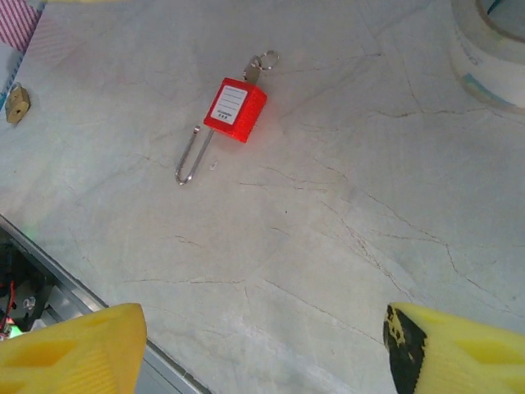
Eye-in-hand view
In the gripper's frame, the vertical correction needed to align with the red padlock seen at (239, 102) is 3 cm up.
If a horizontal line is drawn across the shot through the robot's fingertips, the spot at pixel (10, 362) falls below it.
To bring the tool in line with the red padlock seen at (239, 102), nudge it left.
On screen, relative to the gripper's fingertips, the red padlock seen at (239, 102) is higher.
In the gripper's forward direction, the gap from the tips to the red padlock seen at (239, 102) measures 20 cm.
